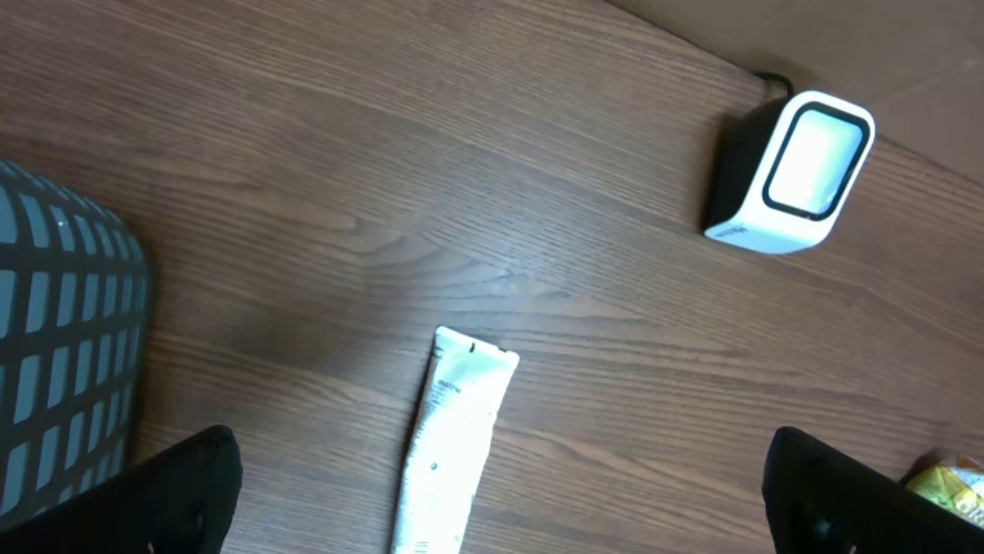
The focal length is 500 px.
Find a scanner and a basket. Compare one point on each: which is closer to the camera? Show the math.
Scanner: at (792, 173), depth ≈ 39.3 cm
Basket: at (62, 370), depth ≈ 23.9 cm
Comparison: 23.9 < 39.3
Closer: basket
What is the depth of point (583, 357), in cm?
43.1
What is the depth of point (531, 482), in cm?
7.0
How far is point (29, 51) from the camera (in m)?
0.338
